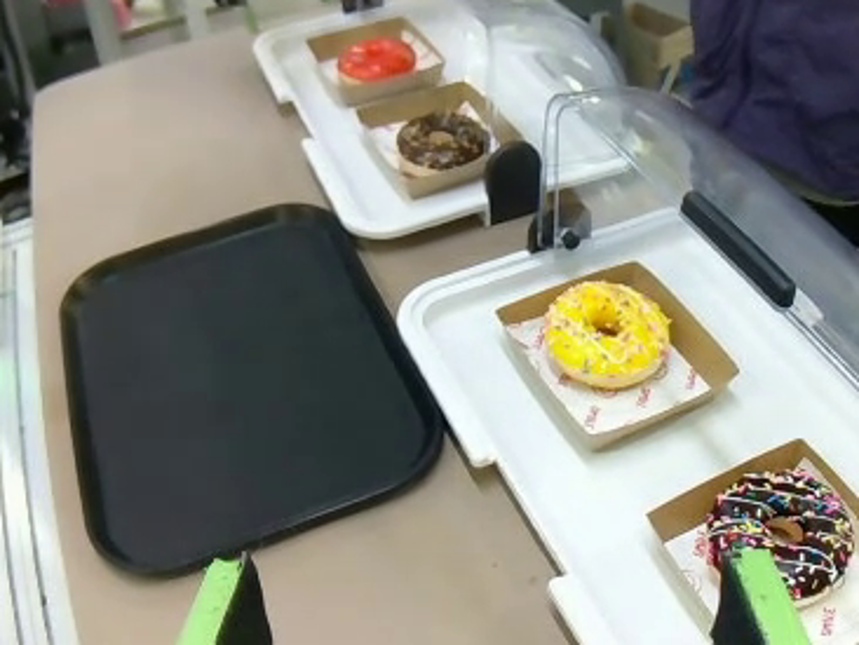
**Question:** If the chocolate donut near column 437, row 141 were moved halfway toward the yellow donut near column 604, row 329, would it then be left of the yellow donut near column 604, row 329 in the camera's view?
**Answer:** yes

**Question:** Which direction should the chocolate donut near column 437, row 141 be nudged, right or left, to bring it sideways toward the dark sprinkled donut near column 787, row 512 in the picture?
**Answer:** right

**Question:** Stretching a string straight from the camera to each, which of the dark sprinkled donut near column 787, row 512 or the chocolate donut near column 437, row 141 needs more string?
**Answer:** the chocolate donut

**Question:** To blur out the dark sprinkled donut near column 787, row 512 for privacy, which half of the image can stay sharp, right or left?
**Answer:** left

